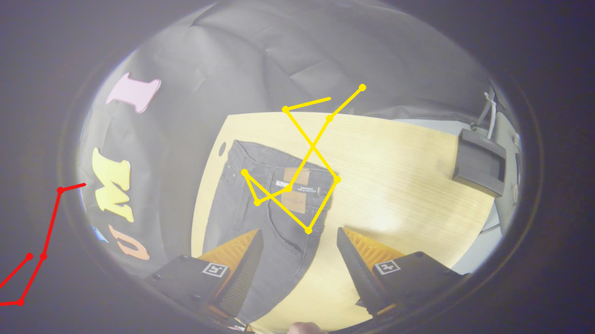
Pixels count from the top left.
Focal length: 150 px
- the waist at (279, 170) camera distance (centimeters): 23.9
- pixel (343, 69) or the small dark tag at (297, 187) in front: small dark tag at (297, 187)
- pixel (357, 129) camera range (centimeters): 18.3
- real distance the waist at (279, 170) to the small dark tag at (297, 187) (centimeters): 4.8
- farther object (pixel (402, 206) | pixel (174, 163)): pixel (174, 163)
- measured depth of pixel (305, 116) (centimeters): 24.7
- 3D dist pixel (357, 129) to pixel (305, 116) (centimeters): 10.3
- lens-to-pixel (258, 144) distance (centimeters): 29.9
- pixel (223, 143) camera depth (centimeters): 47.6
